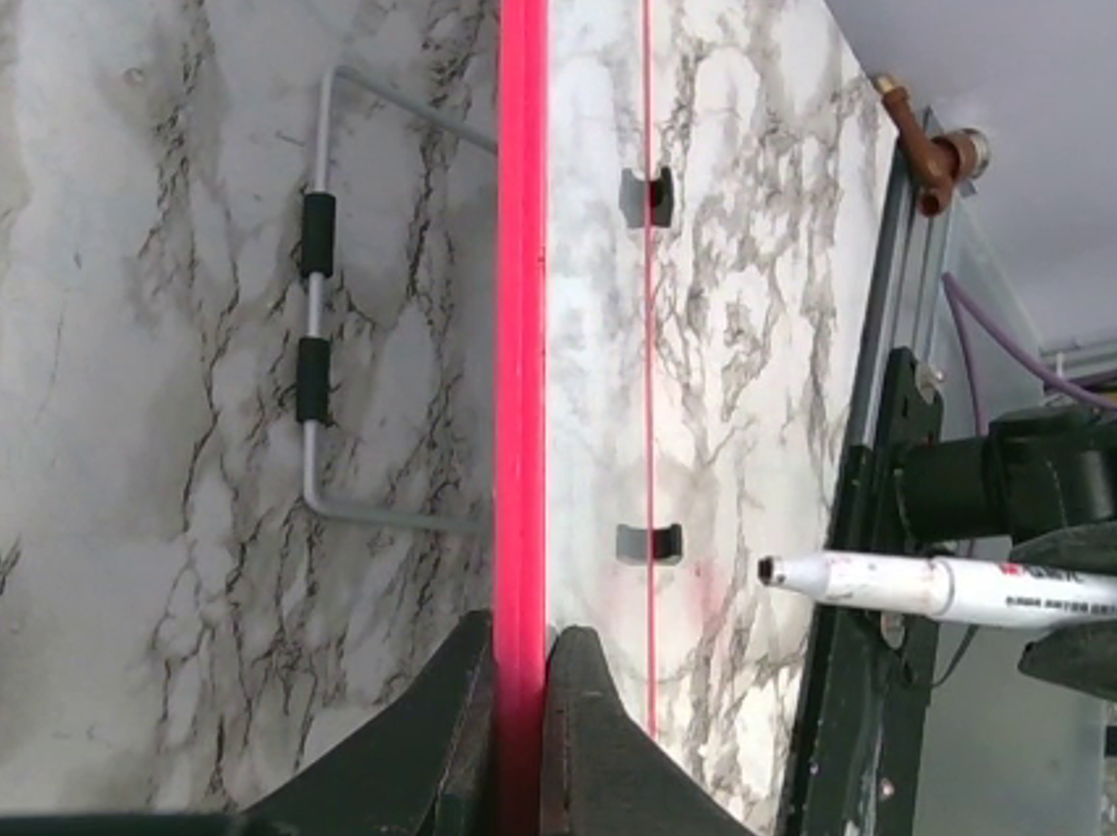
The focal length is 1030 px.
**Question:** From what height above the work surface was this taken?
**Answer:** 27.1cm

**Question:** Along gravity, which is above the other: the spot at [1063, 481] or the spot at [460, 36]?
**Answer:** the spot at [1063, 481]

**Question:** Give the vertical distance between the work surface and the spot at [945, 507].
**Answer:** 4.0cm

